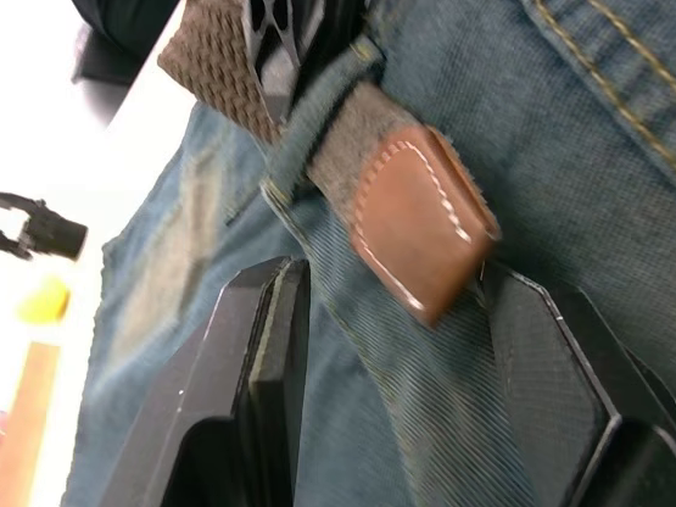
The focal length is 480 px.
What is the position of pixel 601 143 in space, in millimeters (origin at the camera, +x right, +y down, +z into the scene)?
(48, -20, 86)

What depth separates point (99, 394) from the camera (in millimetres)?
330

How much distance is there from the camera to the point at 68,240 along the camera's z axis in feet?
1.975

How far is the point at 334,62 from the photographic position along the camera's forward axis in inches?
5.30

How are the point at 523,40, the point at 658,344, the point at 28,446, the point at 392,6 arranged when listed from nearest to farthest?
the point at 658,344
the point at 523,40
the point at 392,6
the point at 28,446

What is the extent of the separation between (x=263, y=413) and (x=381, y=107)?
85 mm

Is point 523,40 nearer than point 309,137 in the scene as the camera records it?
Yes

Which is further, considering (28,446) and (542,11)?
(28,446)

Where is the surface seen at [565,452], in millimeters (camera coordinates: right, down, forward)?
(31, 27, 62)

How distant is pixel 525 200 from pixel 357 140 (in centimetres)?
4.7

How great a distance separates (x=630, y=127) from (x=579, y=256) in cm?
2.4

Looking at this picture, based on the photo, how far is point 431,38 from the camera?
123 mm

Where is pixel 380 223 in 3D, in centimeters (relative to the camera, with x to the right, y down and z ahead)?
(1.0, -0.7, 11.0)

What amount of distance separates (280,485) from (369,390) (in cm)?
5.8

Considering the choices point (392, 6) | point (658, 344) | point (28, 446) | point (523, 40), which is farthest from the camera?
point (28, 446)

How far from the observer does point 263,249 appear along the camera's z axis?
0.204 m

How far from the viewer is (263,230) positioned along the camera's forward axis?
0.685 feet

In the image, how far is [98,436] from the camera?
30.3cm

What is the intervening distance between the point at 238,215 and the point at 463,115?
0.500ft

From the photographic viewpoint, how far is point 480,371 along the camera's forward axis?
97 mm

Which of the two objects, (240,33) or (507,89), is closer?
(507,89)

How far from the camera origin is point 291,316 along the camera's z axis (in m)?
0.070

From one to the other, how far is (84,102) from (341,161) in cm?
86.7
